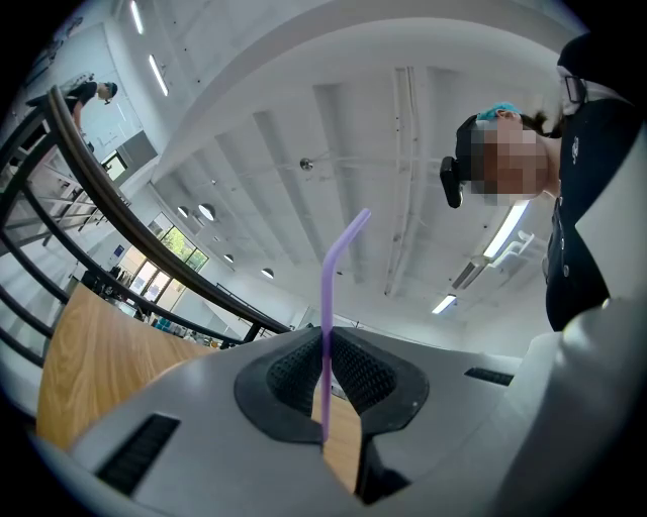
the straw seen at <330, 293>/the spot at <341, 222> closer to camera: the straw seen at <330, 293>
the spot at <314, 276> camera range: 639 cm
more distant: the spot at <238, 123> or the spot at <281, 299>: the spot at <281, 299>
